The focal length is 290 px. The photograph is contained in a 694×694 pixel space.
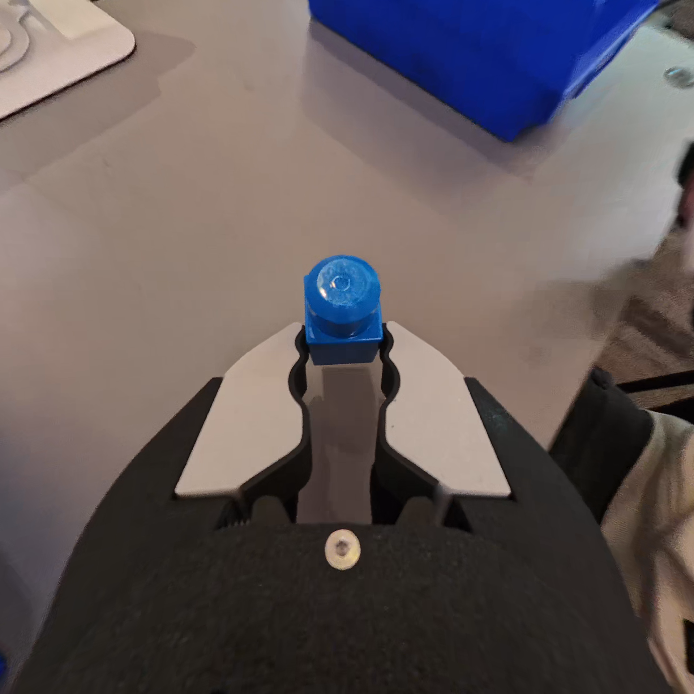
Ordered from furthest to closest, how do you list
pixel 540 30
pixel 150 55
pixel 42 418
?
pixel 150 55 > pixel 540 30 > pixel 42 418

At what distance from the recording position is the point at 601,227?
25.4cm

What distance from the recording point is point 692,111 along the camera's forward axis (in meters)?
0.32

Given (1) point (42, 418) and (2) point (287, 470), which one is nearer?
(2) point (287, 470)

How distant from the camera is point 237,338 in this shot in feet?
0.65

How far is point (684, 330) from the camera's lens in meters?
1.09

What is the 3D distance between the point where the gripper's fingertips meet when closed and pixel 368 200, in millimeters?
154

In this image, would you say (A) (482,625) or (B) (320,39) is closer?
(A) (482,625)

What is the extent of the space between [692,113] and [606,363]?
933 millimetres

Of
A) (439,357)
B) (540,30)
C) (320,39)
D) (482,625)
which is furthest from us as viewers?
(320,39)

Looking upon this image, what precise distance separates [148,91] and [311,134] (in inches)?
6.04

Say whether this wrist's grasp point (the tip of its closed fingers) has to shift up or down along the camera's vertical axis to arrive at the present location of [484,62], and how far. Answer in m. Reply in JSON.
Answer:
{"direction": "up", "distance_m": 0.229}

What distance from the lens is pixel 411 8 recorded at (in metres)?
0.25

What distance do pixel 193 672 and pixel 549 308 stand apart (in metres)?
0.27

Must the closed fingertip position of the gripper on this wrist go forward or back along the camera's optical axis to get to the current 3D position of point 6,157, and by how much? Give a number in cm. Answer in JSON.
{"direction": "forward", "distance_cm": 8.7}

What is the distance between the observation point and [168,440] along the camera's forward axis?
7.2 centimetres

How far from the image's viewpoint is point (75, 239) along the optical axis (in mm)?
213

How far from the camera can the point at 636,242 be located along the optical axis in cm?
25.1

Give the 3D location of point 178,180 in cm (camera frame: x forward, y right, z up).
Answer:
(23.6, -13.7, 13.5)

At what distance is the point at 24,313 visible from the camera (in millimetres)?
192

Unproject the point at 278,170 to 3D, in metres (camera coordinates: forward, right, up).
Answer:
(0.248, -0.058, 0.151)

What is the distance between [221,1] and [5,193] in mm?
302

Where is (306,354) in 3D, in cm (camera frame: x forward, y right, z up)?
(12.5, -1.7, -0.3)

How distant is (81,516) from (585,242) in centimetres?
40.2

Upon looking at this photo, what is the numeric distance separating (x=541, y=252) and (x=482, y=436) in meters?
0.23

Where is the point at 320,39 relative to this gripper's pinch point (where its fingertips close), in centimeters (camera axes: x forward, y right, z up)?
(16.5, -2.7, 31.5)

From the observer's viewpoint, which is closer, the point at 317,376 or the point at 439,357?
the point at 439,357
